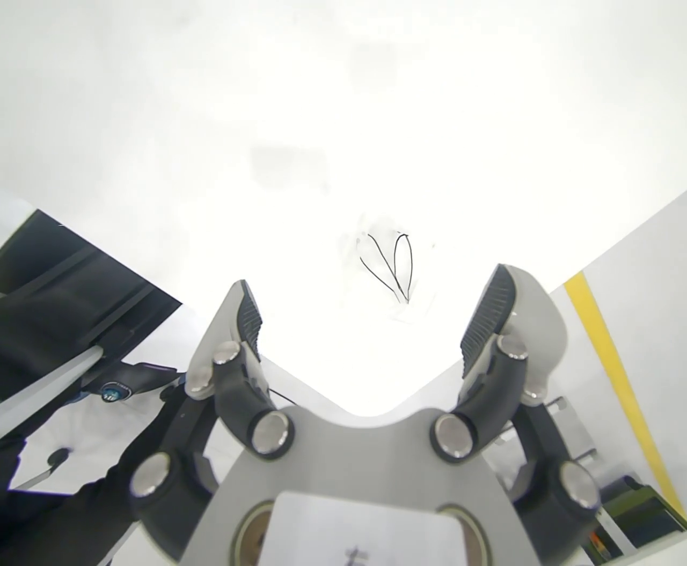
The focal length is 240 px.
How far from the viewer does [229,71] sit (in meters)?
0.20

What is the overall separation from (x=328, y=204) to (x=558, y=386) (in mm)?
1807

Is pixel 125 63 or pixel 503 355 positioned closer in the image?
pixel 503 355

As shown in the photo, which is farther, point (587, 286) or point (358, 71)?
point (587, 286)

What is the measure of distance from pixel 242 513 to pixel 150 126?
0.28 metres

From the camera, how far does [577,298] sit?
1188 millimetres

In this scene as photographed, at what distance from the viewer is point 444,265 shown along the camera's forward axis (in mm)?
287

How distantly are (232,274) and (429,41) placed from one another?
11.37 inches

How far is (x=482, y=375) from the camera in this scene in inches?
2.89

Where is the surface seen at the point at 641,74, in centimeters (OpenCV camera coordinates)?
(27.8, -19.1, 23.7)

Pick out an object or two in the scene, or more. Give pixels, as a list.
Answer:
- thin black zip tie (399,263)

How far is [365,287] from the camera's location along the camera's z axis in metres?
0.28

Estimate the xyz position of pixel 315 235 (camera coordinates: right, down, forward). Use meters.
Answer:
(-0.052, -0.031, 0.254)

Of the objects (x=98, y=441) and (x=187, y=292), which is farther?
(x=98, y=441)

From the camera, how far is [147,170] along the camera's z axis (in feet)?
0.70

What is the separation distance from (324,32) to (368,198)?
0.14 metres

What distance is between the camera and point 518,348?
0.07 metres

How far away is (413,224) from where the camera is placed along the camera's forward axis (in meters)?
0.26
